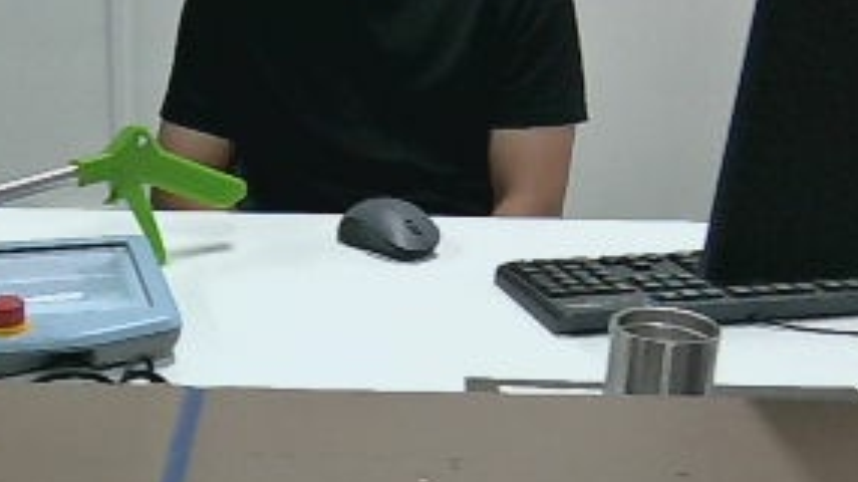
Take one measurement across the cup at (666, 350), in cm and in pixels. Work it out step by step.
Physical size: about 5.5 cm
Opposite edges: (609, 350), (718, 350)
Size in pixels = 718 - 609 = 109 px
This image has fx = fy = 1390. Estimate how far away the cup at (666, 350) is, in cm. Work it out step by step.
Depth = focal length * physical size / size in pixels = 1390 * 5.5 / 109 = 70.1 cm
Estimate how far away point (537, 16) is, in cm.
150.6
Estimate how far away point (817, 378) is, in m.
1.000
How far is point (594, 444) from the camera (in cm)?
63.7
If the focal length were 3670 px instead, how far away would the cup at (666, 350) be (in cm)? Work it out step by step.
Depth = focal length * physical size / size in pixels = 3670 * 5.5 / 109 = 185.2 cm
